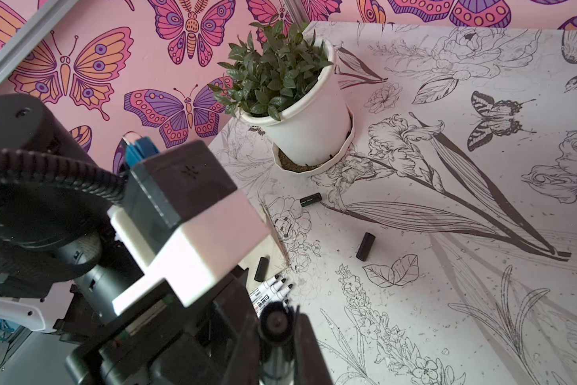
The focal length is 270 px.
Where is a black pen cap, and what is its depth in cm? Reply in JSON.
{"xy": [276, 318], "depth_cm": 8.3}
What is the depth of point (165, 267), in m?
0.09
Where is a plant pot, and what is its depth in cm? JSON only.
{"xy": [310, 130], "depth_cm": 40.1}
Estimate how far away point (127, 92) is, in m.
0.63
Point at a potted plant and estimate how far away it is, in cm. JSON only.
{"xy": [284, 95], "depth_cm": 38.0}
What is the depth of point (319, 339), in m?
0.34
